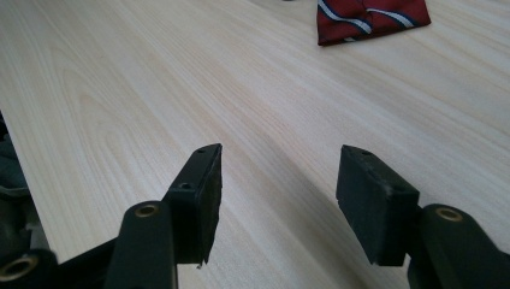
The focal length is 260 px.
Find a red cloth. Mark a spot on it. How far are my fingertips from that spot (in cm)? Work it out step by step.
Where the fingertips would meet: at (275, 164), depth ≈ 11.2 cm
Red cloth: at (353, 21), depth ≈ 15.8 cm
Ahead = object depth − fingertip depth = 15.8 − 11.2 = 4.6 cm
Right of the fingertips ≈ 5.1 cm
Down from the fingertips ≈ -8.4 cm
Distance = √(ahead² + right² + down²) = √(4.6² + 5.1² + (-8.4)²) = 10.9 cm
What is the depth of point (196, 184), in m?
0.073
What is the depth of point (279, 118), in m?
0.156
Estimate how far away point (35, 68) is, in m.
0.242
